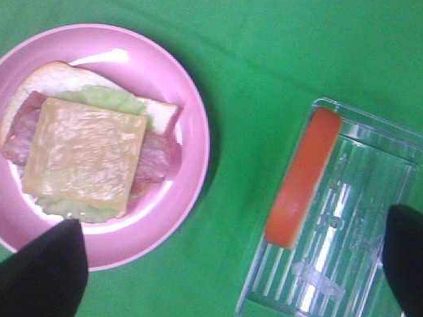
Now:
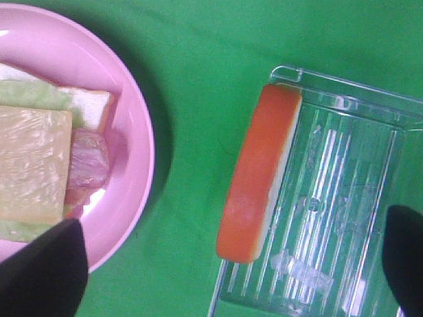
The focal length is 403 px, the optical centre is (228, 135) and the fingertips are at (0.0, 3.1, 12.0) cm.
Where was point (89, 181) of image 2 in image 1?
[152, 176]
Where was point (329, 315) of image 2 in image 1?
out of view
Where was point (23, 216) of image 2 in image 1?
[94, 200]
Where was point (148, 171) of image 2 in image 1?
[200, 175]
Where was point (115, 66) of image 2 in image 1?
[185, 84]
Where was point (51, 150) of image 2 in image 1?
[125, 147]
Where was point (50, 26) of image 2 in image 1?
[137, 47]
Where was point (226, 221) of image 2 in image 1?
[276, 209]
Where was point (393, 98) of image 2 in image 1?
[411, 135]
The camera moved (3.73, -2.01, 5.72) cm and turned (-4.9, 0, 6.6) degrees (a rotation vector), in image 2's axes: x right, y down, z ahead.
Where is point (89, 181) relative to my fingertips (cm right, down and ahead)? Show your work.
Match in image 1: (152, 176)
Lens distortion: small
Corrected for the turn = (152, 176) rotated by (4.9, 0, -6.6) degrees = (156, 150)
Parallax in x = 156 - 89 = 67 px
Pixels from centre = 156 - 228 = -72 px
Depth = (focal length · move right - pixels from centre · move ahead) / parallax = (403 · 3.73 - (-72) · 5.72) / 67 = (1503.19 - (-411.84)) / 67 = 1915.03 / 67 = 28.6 cm
Right of the camera = (x - centre x) · depth / focal length = (89 - 228) · 28.6 / 403 = -9.9 cm
Down from the camera = (y - centre y) · depth / focal length = (181 - 135) · 28.6 / 403 = 3.3 cm
From the fingertips = (right, down, depth) - fingertips = (-9.9, 3.3, 28.6) - (0.0, 3.1, 12.0) = (-9.9, 0.2, 16.6) cm
Between the fingers? no
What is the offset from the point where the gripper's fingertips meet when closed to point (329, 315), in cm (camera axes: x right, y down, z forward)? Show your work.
Match in image 1: out of view, so can't triangulate
Depth ≈ 33.2 cm
Right of the camera = (x - centre x) · depth / focal length = (329 - 228) · 33.2 / 403 = 8.3 cm
Down from the camera = (y - centre y) · depth / focal length = (315 - 135) · 33.2 / 403 = 14.8 cm
From the fingertips = (right, down, depth) - fingertips = (8.3, 14.8, 33.2) - (0.0, 3.1, 12.0) = (8.3, 11.7, 21.2) cm
Between the fingers? no
